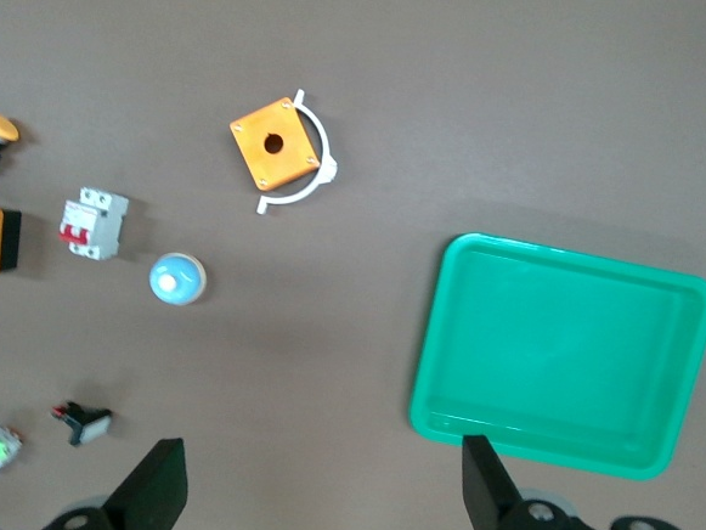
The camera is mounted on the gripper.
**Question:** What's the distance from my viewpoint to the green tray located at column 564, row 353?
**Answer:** Depth: 23.2 inches.

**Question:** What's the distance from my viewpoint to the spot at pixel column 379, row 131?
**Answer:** Depth: 22.3 inches.

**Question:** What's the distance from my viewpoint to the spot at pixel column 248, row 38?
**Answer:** Depth: 22.0 inches.

